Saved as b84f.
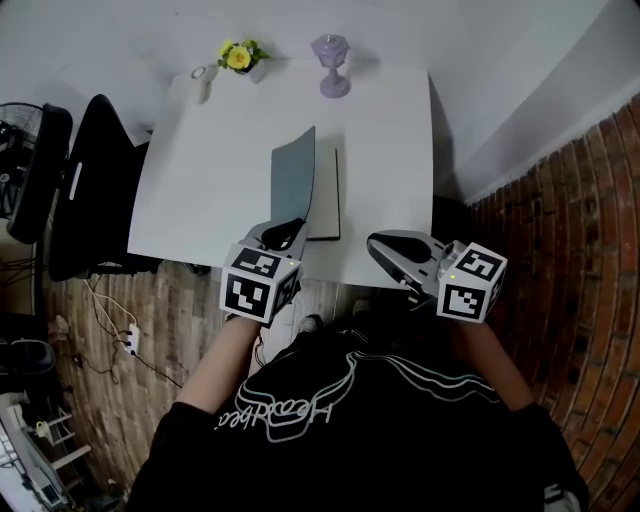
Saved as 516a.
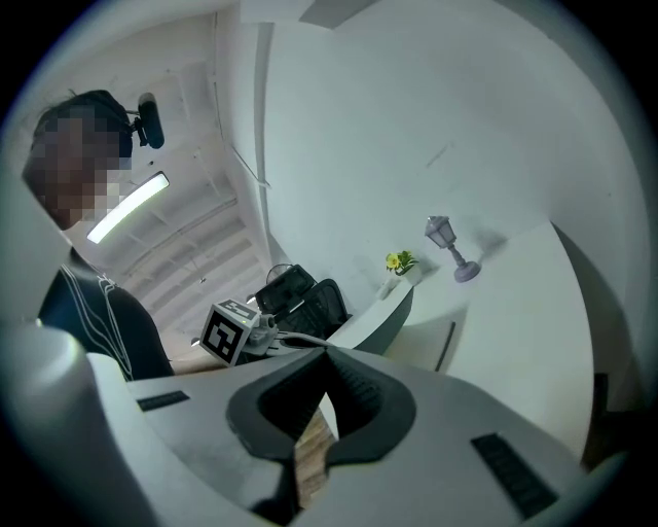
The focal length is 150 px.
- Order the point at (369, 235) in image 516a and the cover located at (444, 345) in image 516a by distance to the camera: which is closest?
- The cover located at (444, 345) in image 516a
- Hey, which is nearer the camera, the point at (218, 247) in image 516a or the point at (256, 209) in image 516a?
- The point at (256, 209) in image 516a
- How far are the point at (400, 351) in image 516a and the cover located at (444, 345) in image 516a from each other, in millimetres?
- Roughly 98 millimeters
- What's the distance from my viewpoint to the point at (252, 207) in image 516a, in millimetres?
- Roughly 2129 millimeters
